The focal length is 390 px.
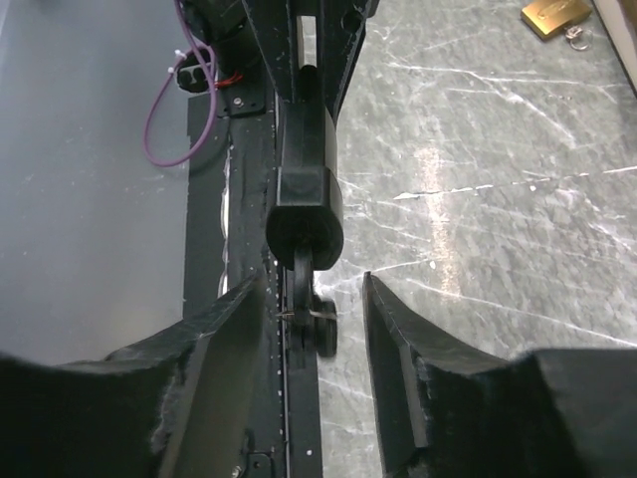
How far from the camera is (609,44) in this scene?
1.555 feet

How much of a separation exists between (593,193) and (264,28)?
1.362ft

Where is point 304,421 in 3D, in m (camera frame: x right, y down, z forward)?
(-0.022, 0.189, 0.398)

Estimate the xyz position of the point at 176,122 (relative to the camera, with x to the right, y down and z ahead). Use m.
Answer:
(-0.211, -0.161, 0.551)

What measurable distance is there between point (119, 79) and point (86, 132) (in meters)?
0.10

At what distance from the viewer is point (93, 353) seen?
45.9cm

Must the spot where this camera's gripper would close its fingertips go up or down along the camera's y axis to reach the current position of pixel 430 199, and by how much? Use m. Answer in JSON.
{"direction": "up", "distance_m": 0.061}

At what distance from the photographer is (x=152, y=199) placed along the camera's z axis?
515 millimetres

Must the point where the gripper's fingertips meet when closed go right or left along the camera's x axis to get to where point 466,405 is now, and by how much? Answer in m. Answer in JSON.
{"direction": "right", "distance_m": 0.023}

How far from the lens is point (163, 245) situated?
19.26 inches

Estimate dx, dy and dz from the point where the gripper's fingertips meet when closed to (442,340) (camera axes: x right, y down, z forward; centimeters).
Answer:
(3.1, 0.4, -6.3)

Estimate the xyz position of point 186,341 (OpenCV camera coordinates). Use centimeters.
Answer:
(-3.0, 2.3, 8.4)

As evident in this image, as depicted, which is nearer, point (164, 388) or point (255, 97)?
point (164, 388)

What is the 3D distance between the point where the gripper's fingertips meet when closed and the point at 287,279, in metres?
0.31

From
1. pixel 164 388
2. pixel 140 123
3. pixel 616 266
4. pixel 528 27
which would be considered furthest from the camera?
pixel 140 123

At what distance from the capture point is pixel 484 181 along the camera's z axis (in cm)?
44.6

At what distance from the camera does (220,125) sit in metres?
0.53

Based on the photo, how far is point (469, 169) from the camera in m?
0.45

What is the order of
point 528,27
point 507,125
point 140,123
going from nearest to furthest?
point 507,125 → point 528,27 → point 140,123

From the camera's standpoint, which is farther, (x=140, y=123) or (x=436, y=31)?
(x=140, y=123)

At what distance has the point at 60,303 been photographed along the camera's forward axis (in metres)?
0.49

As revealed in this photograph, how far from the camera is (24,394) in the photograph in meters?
0.04

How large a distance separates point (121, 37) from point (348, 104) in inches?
16.15

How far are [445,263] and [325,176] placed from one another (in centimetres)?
32.2

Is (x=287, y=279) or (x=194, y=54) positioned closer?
(x=287, y=279)

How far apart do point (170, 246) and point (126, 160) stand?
15.7cm

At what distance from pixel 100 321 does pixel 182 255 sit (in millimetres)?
127
